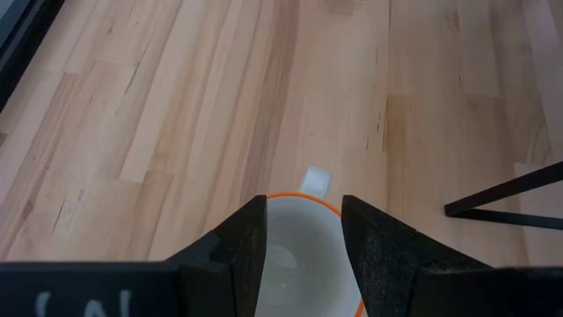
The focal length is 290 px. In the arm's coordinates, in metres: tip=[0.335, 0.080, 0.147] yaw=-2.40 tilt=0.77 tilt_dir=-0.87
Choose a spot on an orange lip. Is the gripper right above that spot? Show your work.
Orange lip: pixel (297, 195)
Spot straight below the gripper: (288, 256)
Offset right in the image ~ 0.000 m
Offset up in the image ~ 0.023 m
Image right, in the arm's axes = (cos(yaw), sin(yaw)) = (cos(-2.40), sin(-2.40)) = (-0.737, -0.675)
Image up, in the arm's axes = (-sin(yaw), cos(yaw)) = (0.675, -0.737)
Move = offset right * image right + offset up * image up = 0.000 * (-0.737, -0.675) + 0.023 * (0.675, -0.737) = (0.016, -0.017) m
New position = tip + move = (0.335, 0.080) + (0.016, -0.017) = (0.351, 0.063) m
Length of the move = sqrt(0.016**2 + (-0.017)**2) = 0.023 m
Lined up (within 0.02 m)? 0.023 >= 0.02, so no
